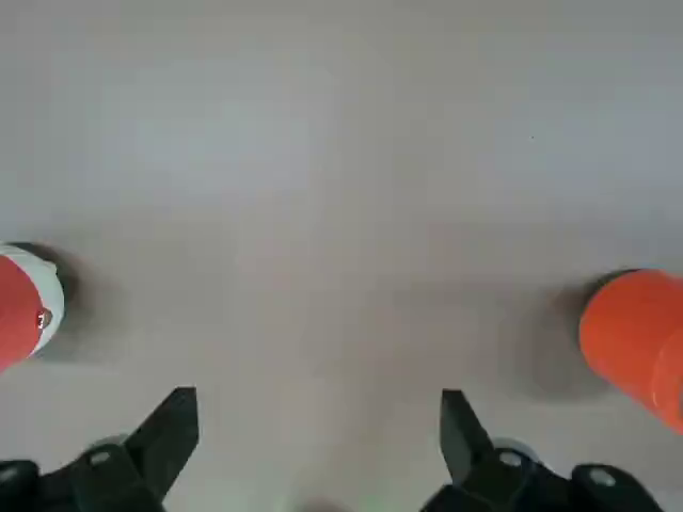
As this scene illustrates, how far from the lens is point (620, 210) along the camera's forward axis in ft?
1.991

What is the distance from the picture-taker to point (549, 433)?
67.1cm

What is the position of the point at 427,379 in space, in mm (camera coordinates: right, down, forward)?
(135, 188, 662)

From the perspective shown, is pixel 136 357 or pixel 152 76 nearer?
pixel 152 76

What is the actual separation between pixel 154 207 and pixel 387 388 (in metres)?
0.461

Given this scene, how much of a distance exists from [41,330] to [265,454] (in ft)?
1.280

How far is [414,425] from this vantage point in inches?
26.68

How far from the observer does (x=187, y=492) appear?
71.5 cm

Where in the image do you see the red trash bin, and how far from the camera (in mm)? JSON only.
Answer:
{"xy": [636, 344], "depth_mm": 516}

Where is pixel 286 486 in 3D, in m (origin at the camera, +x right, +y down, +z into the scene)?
(-0.098, 0.388, 0.708)

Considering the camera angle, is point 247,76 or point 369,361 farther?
point 369,361

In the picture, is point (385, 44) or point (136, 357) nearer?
point (385, 44)

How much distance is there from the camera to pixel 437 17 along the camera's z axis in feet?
1.847

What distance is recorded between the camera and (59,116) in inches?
23.76

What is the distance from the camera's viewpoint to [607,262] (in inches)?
24.42

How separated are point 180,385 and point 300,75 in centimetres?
51.9

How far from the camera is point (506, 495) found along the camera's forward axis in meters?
0.083

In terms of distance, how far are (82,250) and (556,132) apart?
73.1 centimetres
